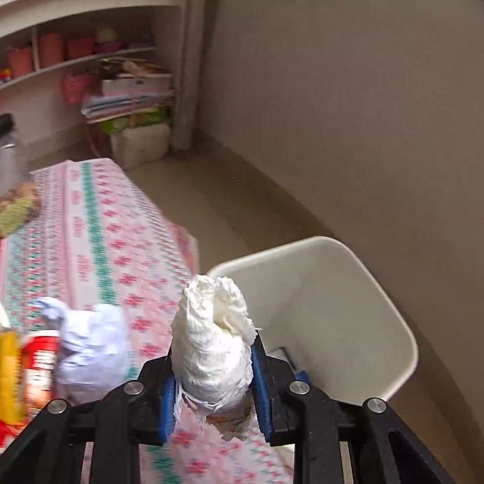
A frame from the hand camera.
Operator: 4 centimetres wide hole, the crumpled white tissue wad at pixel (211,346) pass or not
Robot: Yes
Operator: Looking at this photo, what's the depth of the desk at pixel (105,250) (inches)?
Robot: I'd say 11.4 inches.
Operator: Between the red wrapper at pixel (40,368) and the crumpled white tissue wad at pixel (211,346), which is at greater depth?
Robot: The red wrapper is further away.
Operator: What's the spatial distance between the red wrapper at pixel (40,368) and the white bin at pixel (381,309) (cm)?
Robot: I get 37.5 centimetres.
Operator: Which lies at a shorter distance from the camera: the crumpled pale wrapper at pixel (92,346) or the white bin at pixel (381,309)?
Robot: The crumpled pale wrapper, I think.
